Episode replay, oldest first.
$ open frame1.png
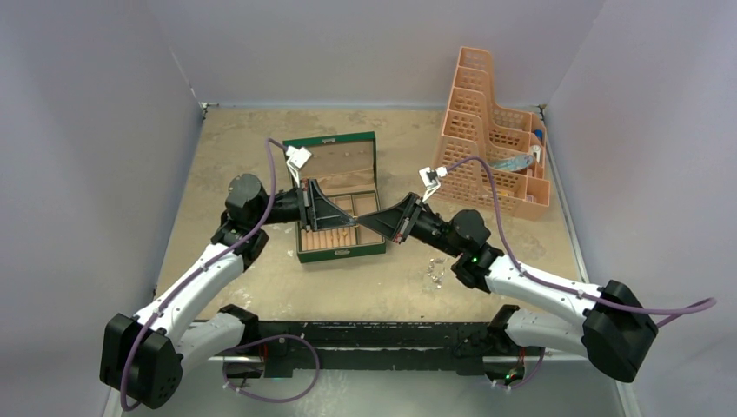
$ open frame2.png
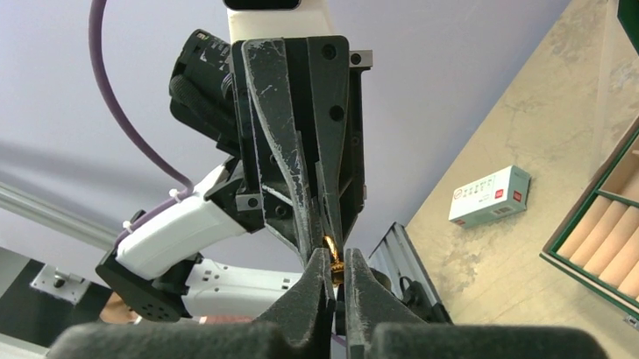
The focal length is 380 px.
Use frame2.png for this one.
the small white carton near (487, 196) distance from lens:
502 mm
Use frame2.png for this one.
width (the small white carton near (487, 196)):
62 mm
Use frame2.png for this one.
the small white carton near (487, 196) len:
118 mm
